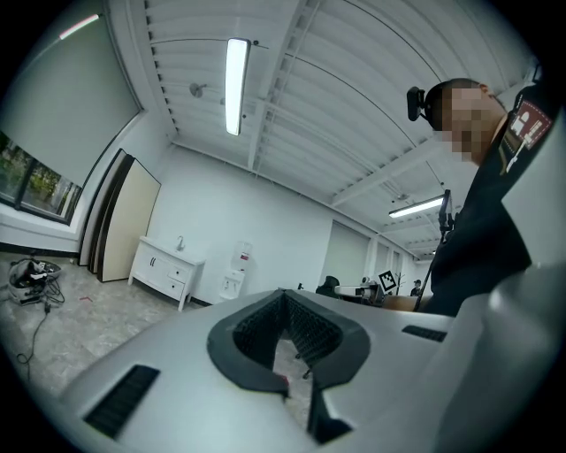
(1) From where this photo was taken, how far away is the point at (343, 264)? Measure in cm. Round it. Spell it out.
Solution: three hundred seventeen centimetres
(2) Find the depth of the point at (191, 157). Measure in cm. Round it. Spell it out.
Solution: two hundred forty-three centimetres
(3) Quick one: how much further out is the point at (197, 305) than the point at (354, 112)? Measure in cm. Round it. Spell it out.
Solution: seventy-seven centimetres
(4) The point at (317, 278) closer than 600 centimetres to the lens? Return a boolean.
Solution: true
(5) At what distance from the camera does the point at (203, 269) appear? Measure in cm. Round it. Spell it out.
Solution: two hundred fifteen centimetres
